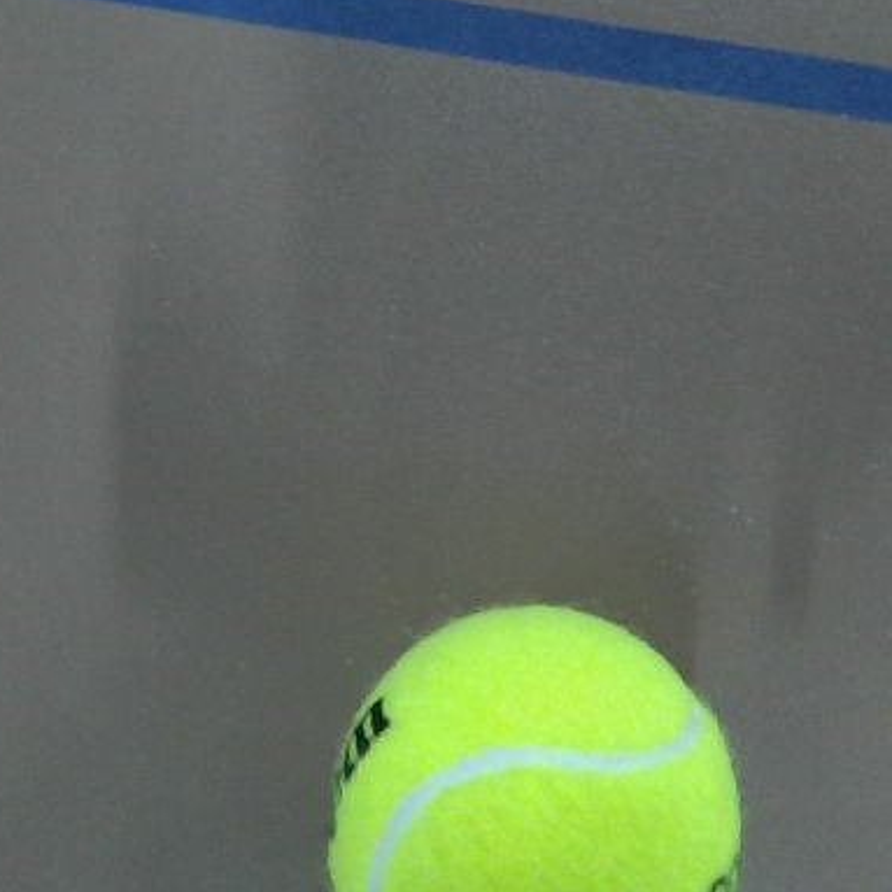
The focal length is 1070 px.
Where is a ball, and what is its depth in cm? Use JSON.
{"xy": [534, 797], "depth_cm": 15.3}
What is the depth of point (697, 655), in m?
0.217
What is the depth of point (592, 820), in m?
0.153
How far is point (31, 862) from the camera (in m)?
0.219
